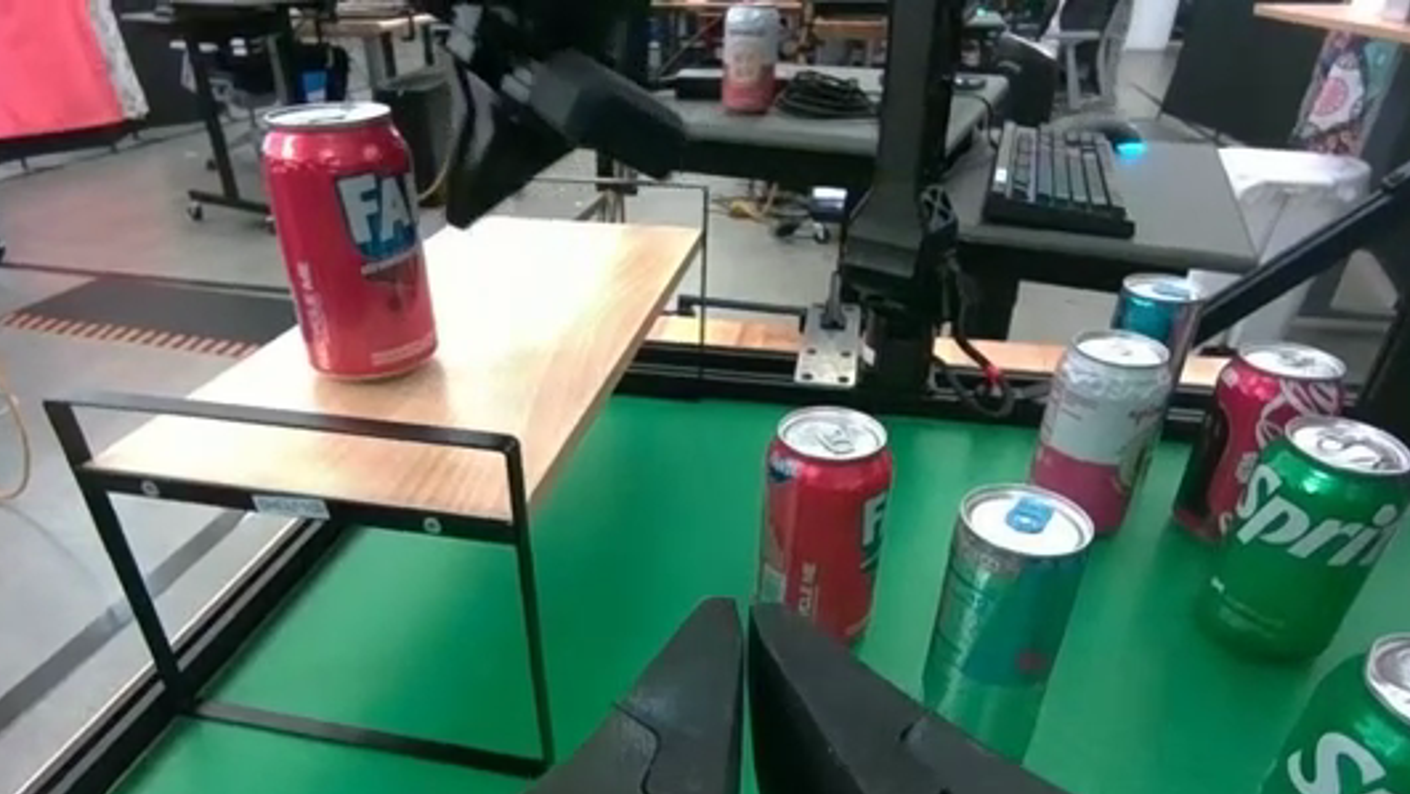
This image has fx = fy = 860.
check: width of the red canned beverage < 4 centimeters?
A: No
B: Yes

A

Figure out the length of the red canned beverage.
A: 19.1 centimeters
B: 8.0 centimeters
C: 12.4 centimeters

C

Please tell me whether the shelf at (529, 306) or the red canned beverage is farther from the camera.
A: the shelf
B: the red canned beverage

A

